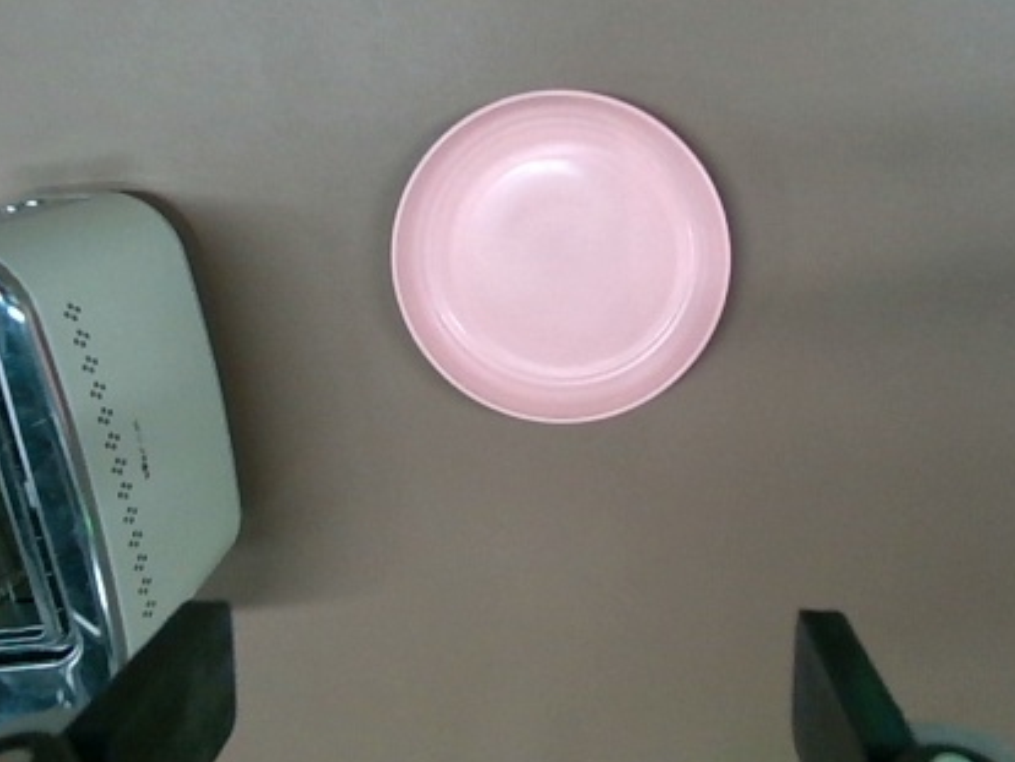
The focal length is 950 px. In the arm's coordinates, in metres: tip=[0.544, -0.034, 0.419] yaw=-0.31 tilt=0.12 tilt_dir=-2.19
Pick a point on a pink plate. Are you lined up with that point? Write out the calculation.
Pink plate: at (557, 256)
Going straight down, the gripper lands at: (585, 263)
Error right in the picture ≈ -0.016 m
Error up in the picture ≈ 0.004 m
Picture right, in the arm's axes = (cos(yaw), sin(yaw)) = (cos(-0.31), sin(-0.31)) = (0.952, -0.305)
Picture up, in the arm's axes = (-sin(yaw), cos(yaw)) = (0.305, 0.952)
Move = error right × picture right + error up × picture up = -0.016 × (0.952, -0.305) + 0.004 × (0.305, 0.952) = (-0.014, 0.009) m
Target = tip + move = (0.544, -0.034) + (-0.014, 0.009) = (0.530, -0.025) m
Length of the move = √((-0.014)² + 0.009²) = 0.017 m
Lined up (within 0.02 m)? 0.017 < 0.02, so yes
